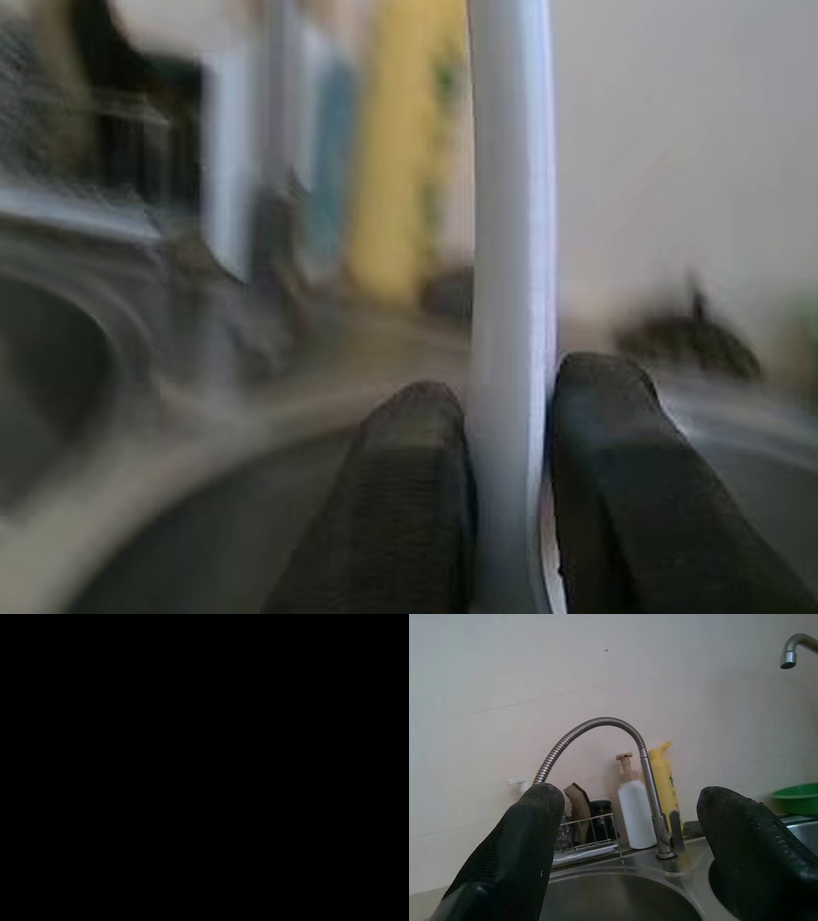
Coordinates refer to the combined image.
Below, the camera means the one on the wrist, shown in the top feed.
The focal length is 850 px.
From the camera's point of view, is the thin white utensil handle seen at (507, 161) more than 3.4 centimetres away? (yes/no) Yes
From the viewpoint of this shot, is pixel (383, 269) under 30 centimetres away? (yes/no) No
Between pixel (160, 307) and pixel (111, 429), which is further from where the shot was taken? pixel (160, 307)
